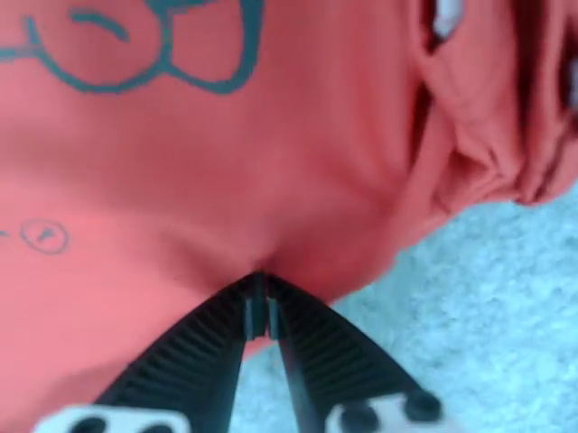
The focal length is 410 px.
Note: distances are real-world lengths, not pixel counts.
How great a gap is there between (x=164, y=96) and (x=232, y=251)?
0.151ft

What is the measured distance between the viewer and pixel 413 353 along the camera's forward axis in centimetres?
15.1

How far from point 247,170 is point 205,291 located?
0.042m

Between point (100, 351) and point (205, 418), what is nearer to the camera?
point (205, 418)

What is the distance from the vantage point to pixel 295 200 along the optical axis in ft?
0.352

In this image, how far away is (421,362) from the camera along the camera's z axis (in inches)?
6.04

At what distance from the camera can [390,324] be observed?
142 mm

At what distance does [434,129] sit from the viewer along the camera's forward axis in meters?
0.096

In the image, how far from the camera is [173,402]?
0.266ft

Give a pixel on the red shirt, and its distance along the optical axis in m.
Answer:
(181, 162), 0.098 m

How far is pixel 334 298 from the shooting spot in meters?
0.125

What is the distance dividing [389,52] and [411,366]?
0.117 metres

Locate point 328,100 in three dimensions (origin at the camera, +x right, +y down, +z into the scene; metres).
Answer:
(0.009, -0.027, 0.093)

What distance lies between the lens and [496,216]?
11.9 centimetres

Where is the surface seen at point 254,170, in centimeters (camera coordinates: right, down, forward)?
(-0.8, -1.2, 10.2)

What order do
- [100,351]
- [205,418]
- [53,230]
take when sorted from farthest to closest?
[100,351]
[53,230]
[205,418]

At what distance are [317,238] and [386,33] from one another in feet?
0.178

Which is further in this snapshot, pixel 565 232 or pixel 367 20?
pixel 565 232
